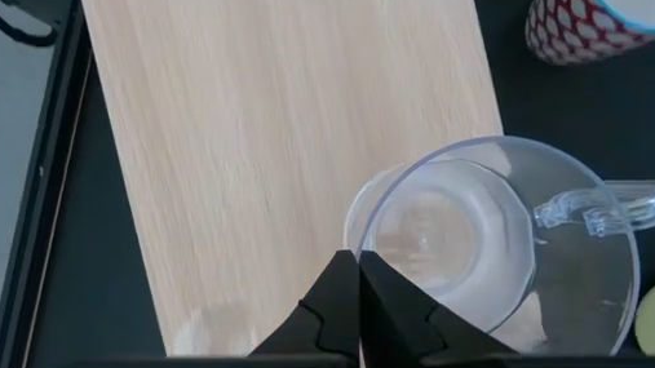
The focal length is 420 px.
In this image, the spot at (153, 234) is behind the spot at (319, 320) by roughly 5.6 inches.
Taking depth into account, the spot at (613, 288) and the spot at (571, 200) are 1.2 inches apart.
The depth gap between the spot at (420, 298) and the farther spot at (553, 167) is 2.4 inches.
